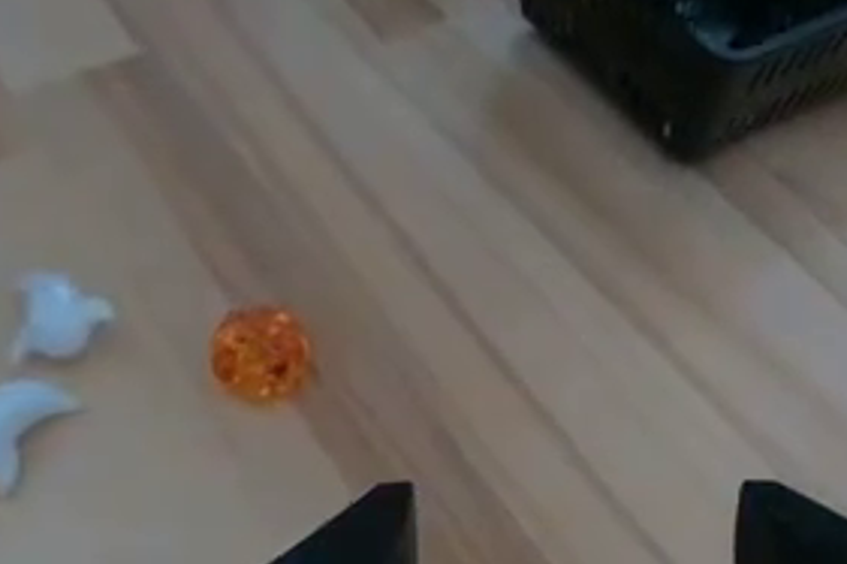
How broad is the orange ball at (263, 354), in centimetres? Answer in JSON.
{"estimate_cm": 2.5}
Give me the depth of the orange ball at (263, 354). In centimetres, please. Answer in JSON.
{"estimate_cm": 24.0}
